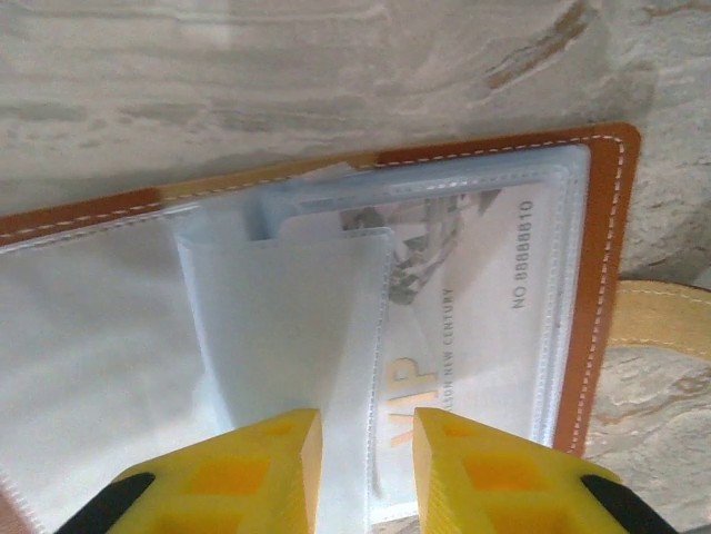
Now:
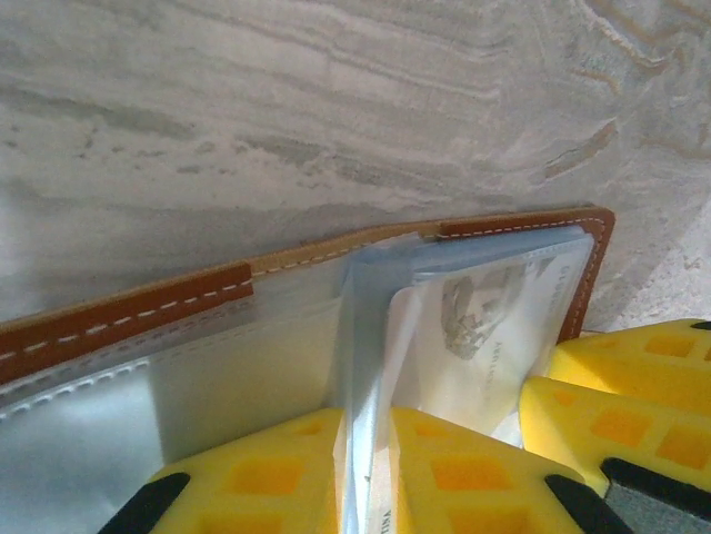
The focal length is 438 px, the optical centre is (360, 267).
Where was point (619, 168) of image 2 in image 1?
[619, 57]
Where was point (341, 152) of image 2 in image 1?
[219, 106]
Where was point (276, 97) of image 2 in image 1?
[139, 69]
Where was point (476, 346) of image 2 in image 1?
[411, 290]
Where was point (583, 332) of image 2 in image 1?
[631, 272]
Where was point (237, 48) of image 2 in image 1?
[92, 36]
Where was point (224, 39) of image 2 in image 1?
[79, 31]
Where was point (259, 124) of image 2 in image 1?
[133, 96]
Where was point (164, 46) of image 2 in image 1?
[36, 49]
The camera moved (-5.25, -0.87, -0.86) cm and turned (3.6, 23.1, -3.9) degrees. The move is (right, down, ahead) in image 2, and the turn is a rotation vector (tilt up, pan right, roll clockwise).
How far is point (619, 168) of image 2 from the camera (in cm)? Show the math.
In image 1: (619, 57)
Lens distortion: small
Without the rotation = (619, 57) rotated by (-3.6, -23.1, 3.9) degrees = (425, 125)
Shift in x = 425 - 619 = -194 px
Pixels from centre = 425 - 360 = 65 px
Depth = (focal length * move right - pixels from centre * move ahead) / shift = (438 * (-5.25) - 65 * (-0.86)) / (-194) = (-2299.5 - (-55.9)) / (-194) = -2243.6 / (-194) = 11.6 cm
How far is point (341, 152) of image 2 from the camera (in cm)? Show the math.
In image 1: (219, 106)
Lens distortion: small
Without the rotation = (219, 106) rotated by (-3.6, -23.1, 3.9) degrees = (2, 83)
Shift in x = 2 - 341 = -339 px
Pixels from centre = 2 - 360 = -358 px
Depth = (focal length * move right - pixels from centre * move ahead) / shift = (438 * (-5.25) - (-358) * (-0.86)) / (-339) = (-2299.5 - 307.88) / (-339) = -2607.38 / (-339) = 7.7 cm
